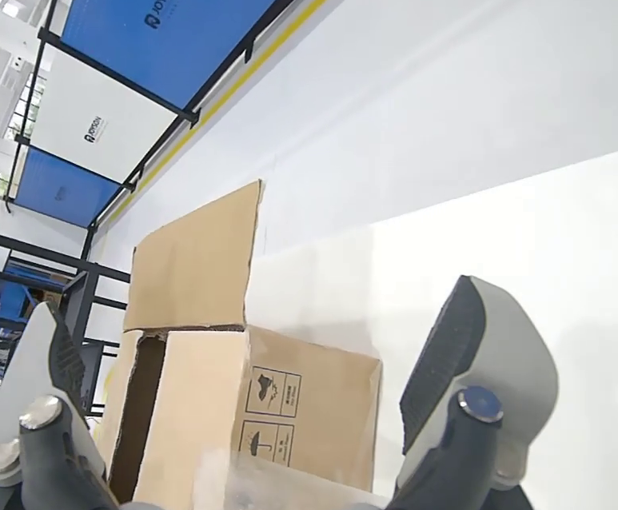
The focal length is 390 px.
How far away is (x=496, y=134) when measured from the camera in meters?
0.94

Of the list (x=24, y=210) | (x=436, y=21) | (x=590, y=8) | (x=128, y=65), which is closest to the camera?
(x=590, y=8)

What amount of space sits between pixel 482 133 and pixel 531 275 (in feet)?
2.53

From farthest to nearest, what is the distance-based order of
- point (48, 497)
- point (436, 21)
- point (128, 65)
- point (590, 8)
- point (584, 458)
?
point (128, 65)
point (436, 21)
point (590, 8)
point (584, 458)
point (48, 497)

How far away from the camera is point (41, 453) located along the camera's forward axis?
0.06 m

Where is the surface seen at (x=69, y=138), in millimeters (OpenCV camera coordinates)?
(-1602, -764, 2406)

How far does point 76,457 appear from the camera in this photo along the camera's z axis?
0.07 meters

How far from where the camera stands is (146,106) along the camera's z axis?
7.147 feet

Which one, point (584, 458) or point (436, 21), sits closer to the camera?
point (584, 458)

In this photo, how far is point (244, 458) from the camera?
25.2 centimetres

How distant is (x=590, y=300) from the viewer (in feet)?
0.87

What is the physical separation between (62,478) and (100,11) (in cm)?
224.1

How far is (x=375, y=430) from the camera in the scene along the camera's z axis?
35.2 centimetres

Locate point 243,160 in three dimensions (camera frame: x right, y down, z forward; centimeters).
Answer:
(-30.2, -41.0, 172.4)

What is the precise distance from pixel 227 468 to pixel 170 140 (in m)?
2.52

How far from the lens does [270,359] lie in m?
0.28

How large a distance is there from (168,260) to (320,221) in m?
0.89

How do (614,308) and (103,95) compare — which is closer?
(614,308)

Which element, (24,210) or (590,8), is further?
(24,210)

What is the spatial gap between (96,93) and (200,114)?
0.62 m

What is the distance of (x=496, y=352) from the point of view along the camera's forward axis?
79mm

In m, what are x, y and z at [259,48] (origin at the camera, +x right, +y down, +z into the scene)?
(-0.243, -0.988, 1.837)

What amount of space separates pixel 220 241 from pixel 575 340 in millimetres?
269
